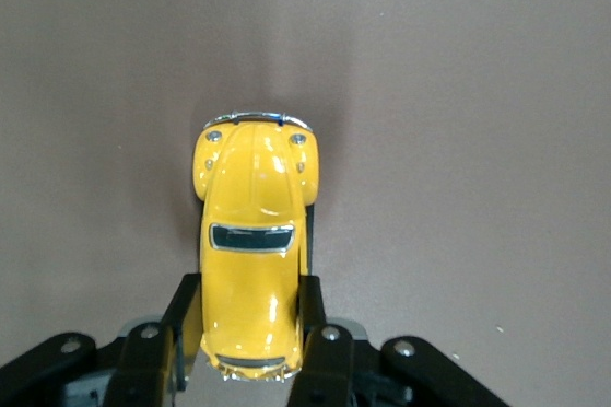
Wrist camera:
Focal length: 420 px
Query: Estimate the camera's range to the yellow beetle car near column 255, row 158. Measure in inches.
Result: Around 5.8in.
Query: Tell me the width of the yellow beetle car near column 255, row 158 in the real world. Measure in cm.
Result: Around 4.0cm.
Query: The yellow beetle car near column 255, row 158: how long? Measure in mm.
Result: Around 98mm.
